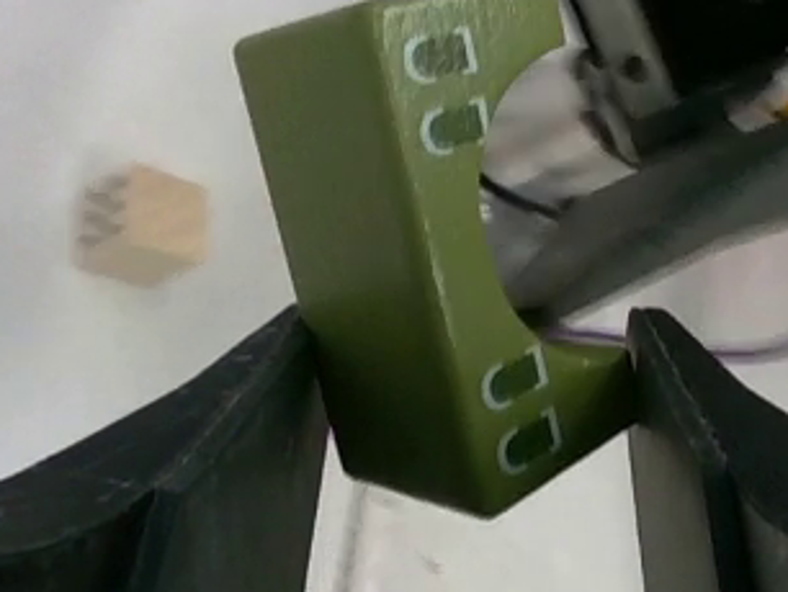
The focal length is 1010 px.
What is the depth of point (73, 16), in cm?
38.5
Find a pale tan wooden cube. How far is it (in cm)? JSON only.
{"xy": [142, 230], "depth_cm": 33.8}
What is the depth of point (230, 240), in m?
0.407
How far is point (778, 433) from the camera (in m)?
0.094
